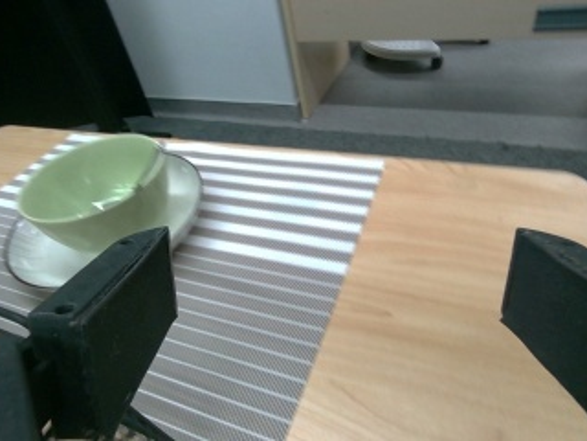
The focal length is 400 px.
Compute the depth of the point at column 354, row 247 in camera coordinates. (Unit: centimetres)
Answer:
Somewhere near 32.5 centimetres.
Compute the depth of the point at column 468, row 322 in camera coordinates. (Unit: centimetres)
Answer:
Somewhere near 25.9 centimetres.
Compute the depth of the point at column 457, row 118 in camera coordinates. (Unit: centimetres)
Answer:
Somewhere near 146.9 centimetres.
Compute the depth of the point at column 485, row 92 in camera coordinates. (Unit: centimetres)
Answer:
Somewhere near 156.7 centimetres.
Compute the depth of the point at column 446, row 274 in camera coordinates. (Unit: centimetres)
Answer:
Somewhere near 28.9 centimetres.
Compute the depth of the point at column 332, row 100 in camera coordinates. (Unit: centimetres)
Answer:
Somewhere near 173.6 centimetres.
